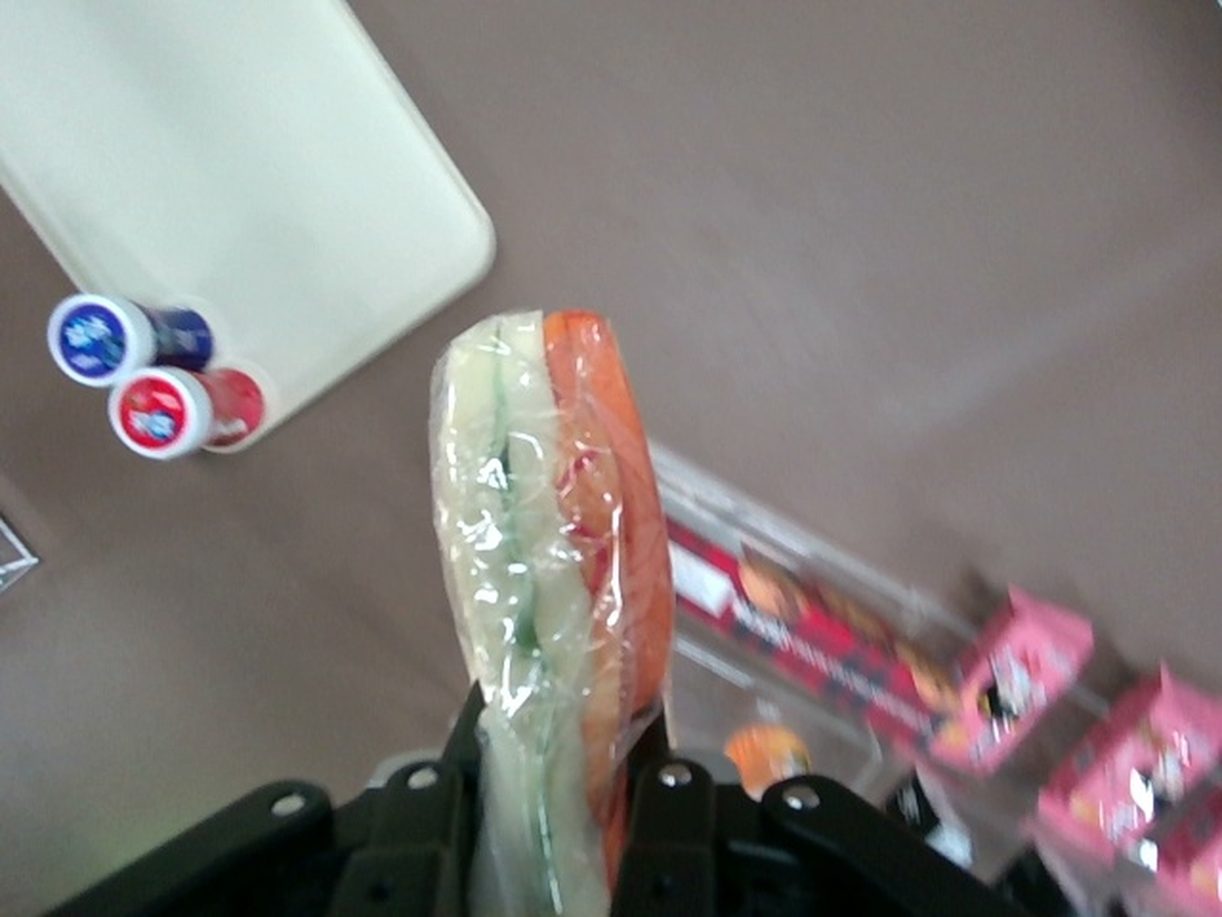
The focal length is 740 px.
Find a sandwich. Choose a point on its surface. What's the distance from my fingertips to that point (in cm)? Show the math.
Where the fingertips would meet: at (573, 712), depth ≈ 15.5 cm
Sandwich: at (548, 554), depth ≈ 13.5 cm
Ahead = object depth − fingertip depth = 13.5 − 15.5 = -2.0 cm
Right of the fingertips ≈ -0.3 cm
Down from the fingertips ≈ -3.6 cm
Distance = √(ahead² + right² + down²) = √((-2.0)² + (-0.3)² + (-3.6)²) = 4.1 cm
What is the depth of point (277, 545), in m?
0.54
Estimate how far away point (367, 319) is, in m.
0.51
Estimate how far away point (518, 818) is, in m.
0.12
